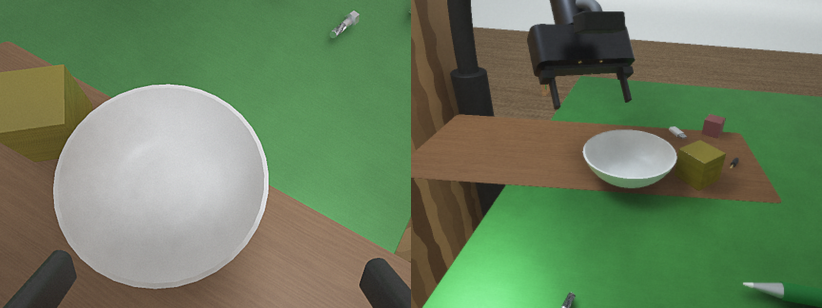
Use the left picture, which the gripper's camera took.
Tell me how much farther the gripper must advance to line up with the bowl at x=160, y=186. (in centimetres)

11.2cm

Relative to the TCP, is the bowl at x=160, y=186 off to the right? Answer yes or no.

no

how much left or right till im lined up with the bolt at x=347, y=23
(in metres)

right by 0.132m

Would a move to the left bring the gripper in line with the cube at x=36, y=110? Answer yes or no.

yes

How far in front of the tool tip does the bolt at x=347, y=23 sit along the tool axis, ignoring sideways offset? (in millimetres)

233mm

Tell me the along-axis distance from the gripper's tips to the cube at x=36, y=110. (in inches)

3.9in

